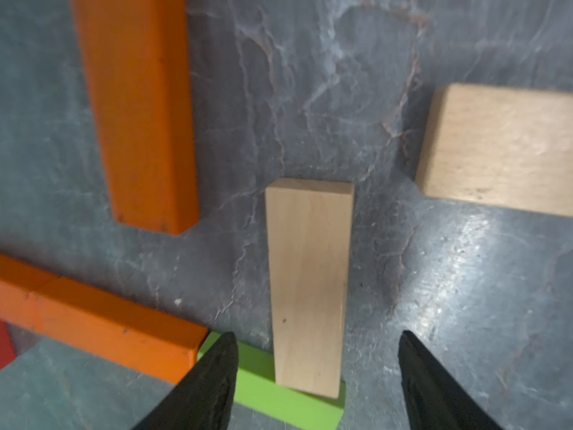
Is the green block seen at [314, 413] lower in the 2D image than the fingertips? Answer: yes
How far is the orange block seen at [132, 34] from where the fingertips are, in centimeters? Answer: 12.0 centimetres
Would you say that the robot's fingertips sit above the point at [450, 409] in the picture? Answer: yes
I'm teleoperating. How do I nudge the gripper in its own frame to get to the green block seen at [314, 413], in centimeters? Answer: 0.3 centimetres to the left, 5.1 centimetres down, 0.5 centimetres forward
